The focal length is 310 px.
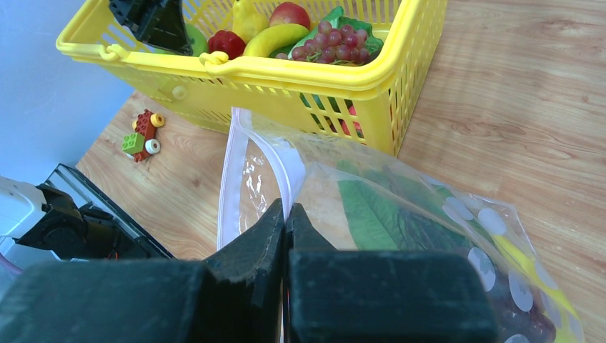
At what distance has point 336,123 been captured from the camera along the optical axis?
0.291 metres

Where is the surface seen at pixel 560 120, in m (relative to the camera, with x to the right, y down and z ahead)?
(0.313, -0.059, 0.364)

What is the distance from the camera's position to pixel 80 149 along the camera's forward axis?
72.5 cm

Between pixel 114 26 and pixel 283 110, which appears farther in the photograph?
pixel 114 26

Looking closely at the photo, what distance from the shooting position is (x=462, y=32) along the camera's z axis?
464 millimetres

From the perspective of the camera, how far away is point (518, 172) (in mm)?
357

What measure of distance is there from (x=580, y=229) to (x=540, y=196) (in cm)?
4.6

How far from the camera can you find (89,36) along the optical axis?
398mm

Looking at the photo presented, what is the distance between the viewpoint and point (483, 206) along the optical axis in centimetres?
35.2

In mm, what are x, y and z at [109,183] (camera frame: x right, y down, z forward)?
(-384, 27, 614)

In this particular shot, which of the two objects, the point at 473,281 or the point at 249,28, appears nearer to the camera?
the point at 473,281

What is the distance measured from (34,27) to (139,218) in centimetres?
42.7

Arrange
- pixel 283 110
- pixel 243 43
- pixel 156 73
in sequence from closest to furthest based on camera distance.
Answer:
pixel 283 110
pixel 156 73
pixel 243 43

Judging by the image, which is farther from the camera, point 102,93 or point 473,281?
point 102,93

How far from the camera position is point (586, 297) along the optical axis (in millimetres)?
292

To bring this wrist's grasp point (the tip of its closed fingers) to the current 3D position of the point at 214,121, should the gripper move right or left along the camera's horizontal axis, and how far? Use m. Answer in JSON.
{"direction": "left", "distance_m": 0.124}

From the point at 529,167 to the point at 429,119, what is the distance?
13.0 cm

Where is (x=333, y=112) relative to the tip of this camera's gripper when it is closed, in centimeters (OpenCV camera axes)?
(3.6, -6.9, 12.4)

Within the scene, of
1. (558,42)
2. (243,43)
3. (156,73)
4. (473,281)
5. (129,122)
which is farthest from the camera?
(129,122)

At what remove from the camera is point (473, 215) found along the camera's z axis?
0.337 m

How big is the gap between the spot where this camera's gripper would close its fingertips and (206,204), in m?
0.385

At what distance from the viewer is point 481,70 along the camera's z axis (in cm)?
42.8

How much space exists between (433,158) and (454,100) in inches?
3.72

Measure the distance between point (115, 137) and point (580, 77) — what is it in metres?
0.812

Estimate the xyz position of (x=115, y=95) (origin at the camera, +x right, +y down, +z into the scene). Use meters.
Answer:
(-0.450, -0.182, 0.742)

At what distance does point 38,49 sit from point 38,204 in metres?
0.385

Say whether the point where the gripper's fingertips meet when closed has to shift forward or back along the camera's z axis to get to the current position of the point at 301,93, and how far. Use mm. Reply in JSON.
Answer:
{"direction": "forward", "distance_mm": 113}
